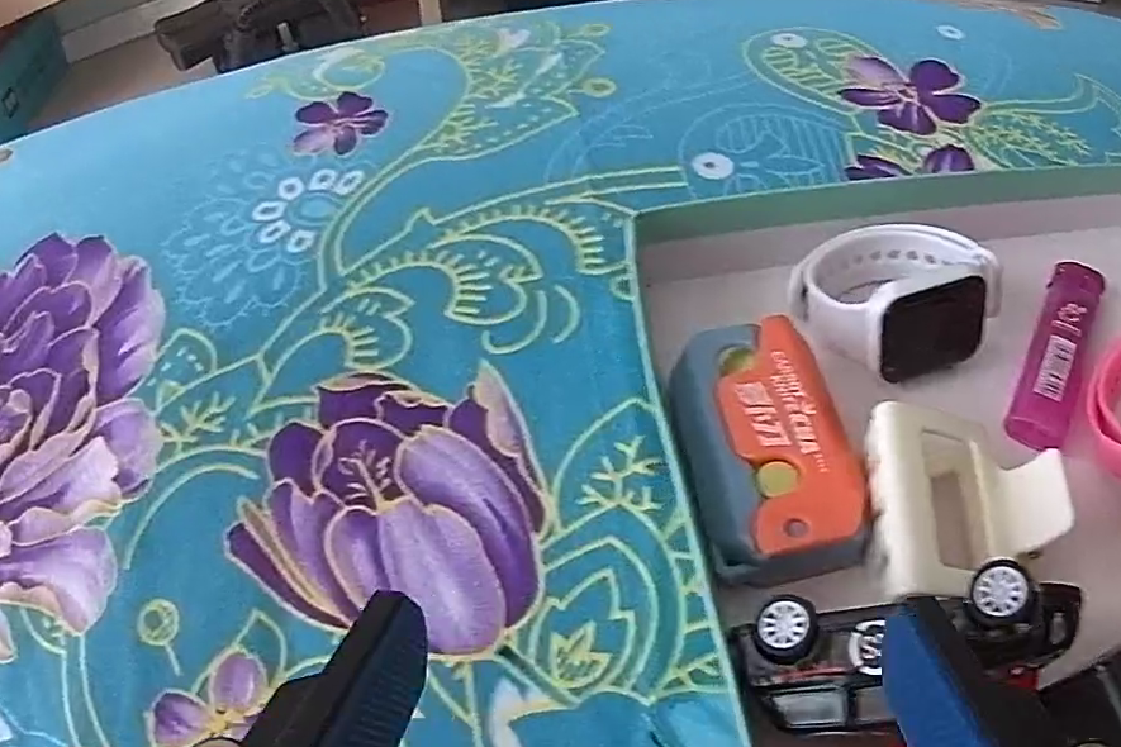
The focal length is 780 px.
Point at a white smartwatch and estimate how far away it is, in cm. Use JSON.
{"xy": [901, 293], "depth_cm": 20.4}
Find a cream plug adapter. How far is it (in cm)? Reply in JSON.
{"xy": [937, 515], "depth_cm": 16.7}
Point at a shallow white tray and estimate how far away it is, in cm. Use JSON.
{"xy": [962, 207], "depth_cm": 25.1}
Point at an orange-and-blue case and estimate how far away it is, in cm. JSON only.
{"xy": [760, 471], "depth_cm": 18.8}
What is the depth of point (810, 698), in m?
0.14
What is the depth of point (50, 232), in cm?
27.2
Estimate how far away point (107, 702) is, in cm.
16.2
